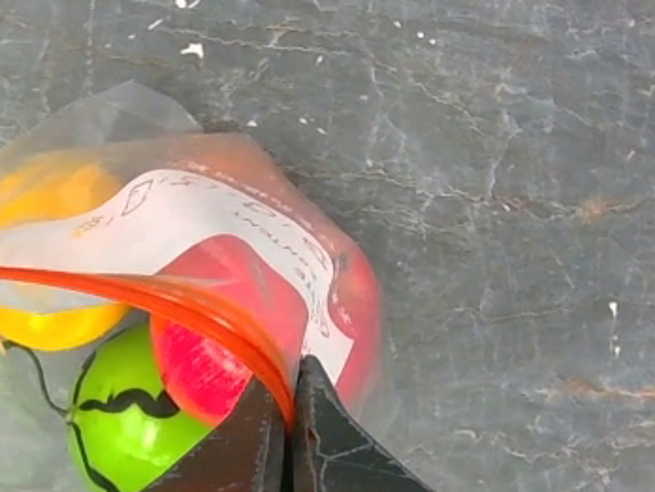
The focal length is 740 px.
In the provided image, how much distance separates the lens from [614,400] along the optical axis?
1.370ft

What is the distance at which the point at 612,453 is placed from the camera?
0.418 m

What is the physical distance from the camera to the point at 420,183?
15.50 inches

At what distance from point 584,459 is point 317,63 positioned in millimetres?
264

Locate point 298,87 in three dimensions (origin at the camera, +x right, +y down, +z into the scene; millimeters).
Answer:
(-15, -81, 380)

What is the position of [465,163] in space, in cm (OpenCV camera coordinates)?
(7.3, -4.4, 39.8)

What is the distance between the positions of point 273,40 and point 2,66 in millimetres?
133

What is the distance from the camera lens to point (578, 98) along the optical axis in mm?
410

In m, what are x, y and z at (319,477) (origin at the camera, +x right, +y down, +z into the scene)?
(-0.001, 0.027, 0.085)

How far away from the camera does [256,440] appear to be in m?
0.098

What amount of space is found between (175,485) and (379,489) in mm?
23

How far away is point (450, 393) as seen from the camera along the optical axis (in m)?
0.399

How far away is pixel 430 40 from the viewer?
1.291 ft

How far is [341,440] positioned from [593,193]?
1.149ft

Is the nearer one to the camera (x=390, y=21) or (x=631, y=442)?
(x=390, y=21)

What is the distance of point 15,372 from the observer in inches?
13.98

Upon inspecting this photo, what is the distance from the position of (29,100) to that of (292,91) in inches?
5.12

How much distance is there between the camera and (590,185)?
41.2 centimetres

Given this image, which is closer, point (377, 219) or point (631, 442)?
point (377, 219)

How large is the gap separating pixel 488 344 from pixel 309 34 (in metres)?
0.189

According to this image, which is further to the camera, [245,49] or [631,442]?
[631,442]
